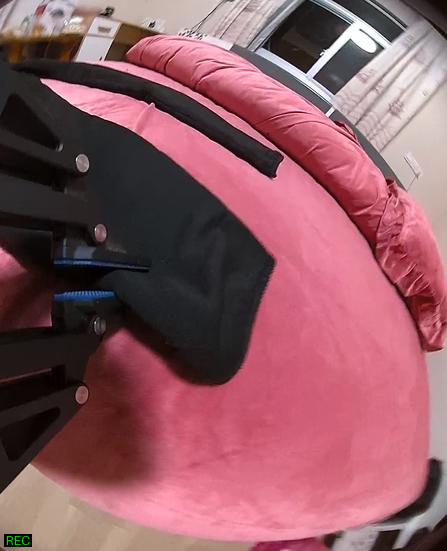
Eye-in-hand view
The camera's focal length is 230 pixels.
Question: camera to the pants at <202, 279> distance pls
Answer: 14.0 centimetres.

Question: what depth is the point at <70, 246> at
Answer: 6.3 centimetres.

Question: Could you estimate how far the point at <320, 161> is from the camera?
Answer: 53.4 centimetres.

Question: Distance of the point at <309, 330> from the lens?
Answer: 19.7 centimetres.

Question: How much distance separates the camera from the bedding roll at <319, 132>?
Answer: 50.2 centimetres.

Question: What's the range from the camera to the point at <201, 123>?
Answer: 30.4 centimetres.

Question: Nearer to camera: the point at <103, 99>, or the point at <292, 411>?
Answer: The point at <292, 411>.

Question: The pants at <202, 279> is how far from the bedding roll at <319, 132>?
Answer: 61.6 centimetres.

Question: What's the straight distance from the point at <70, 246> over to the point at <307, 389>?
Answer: 18.5 centimetres.

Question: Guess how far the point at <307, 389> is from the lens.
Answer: 15.8 centimetres.

